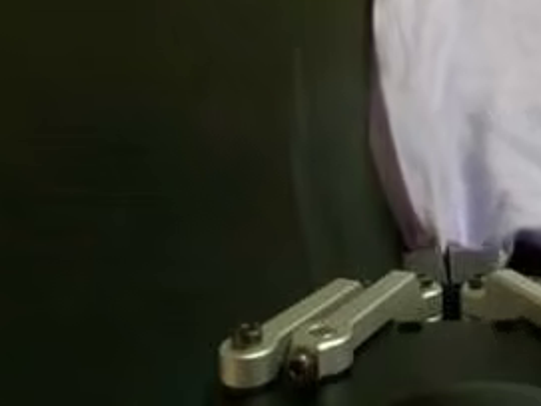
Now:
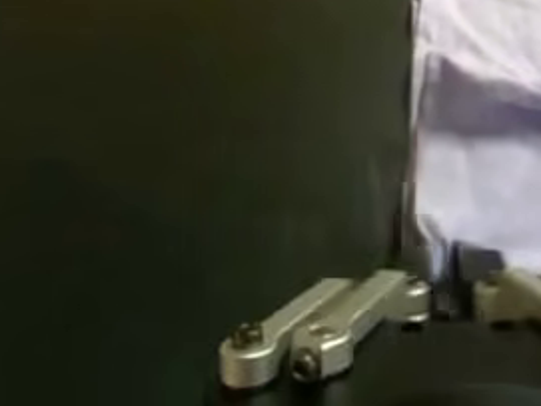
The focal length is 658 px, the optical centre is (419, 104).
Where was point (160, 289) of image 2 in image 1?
[117, 160]
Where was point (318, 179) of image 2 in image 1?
[256, 76]
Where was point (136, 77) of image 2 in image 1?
[99, 4]
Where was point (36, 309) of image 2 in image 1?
[13, 178]
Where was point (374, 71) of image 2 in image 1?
out of view
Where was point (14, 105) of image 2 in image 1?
out of view
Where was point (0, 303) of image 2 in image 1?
out of view
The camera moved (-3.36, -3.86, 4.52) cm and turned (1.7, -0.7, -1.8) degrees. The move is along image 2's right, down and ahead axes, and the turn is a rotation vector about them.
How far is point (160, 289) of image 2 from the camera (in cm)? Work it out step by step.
Same point in image 1: (117, 160)
Lens distortion: small
With the camera's turn undone = (117, 160) rotated by (-1.7, 0.7, 1.8) degrees = (124, 170)
Parallax in y = 170 - 289 = -119 px
Pixels from centre = 170 - 104 = 66 px
Depth = (focal length * move down - pixels from centre * move ahead) / parallax = (658 * (-3.86) - 66 * 4.52) / (-119) = (-2539.88 - 298.32) / (-119) = -2838.2 / (-119) = 23.9 cm
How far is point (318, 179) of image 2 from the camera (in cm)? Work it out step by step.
Same point in image 1: (256, 76)
Lens distortion: small
With the camera's turn undone = (256, 76) rotated by (-1.7, 0.7, 1.8) degrees = (265, 91)
Parallax in y = 91 - 179 = -88 px
Pixels from centre = 91 - 104 = -13 px
Depth = (focal length * move down - pixels from centre * move ahead) / parallax = (658 * (-3.86) - (-13) * 4.52) / (-88) = (-2539.88 - (-58.76)) / (-88) = -2481.12 / (-88) = 28.2 cm
